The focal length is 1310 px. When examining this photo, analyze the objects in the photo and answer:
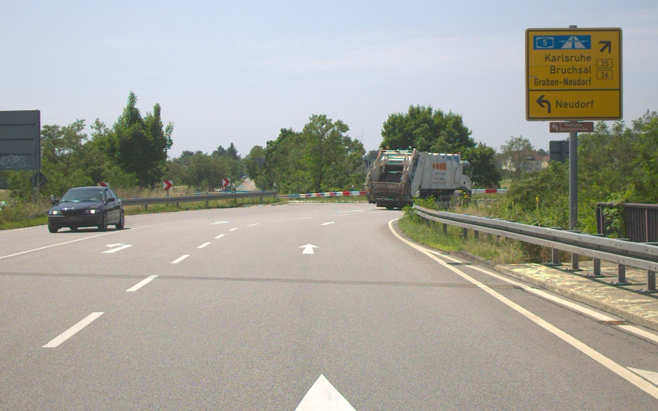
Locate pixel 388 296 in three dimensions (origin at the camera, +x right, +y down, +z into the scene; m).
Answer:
(0.77, 1.17, 17.05)

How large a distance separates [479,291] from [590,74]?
25.3ft

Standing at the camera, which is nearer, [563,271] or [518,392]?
[518,392]

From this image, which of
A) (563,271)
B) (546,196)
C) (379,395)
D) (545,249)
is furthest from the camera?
(546,196)

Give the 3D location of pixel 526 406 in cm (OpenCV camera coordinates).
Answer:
(131, 133, 873)

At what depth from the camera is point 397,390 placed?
9353 mm

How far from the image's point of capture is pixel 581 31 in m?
24.2

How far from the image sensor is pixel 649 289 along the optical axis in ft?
55.9

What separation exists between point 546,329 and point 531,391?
4.04 metres

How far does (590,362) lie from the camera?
35.7 ft

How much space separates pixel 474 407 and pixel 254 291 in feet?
29.6

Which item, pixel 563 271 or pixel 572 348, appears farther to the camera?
pixel 563 271

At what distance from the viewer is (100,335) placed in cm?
1246

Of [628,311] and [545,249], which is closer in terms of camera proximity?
[628,311]

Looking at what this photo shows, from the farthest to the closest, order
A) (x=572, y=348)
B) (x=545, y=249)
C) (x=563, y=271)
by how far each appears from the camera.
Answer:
(x=545, y=249) > (x=563, y=271) > (x=572, y=348)

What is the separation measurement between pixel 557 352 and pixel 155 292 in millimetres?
7051

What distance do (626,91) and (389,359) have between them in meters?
14.5

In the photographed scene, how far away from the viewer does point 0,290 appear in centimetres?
1726

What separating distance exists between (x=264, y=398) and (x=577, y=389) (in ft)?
7.50

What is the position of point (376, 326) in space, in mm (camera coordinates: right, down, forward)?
(482, 1233, 13385)

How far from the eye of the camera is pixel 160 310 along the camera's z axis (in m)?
14.8

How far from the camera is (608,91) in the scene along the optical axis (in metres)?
24.2

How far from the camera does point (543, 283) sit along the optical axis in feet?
62.9
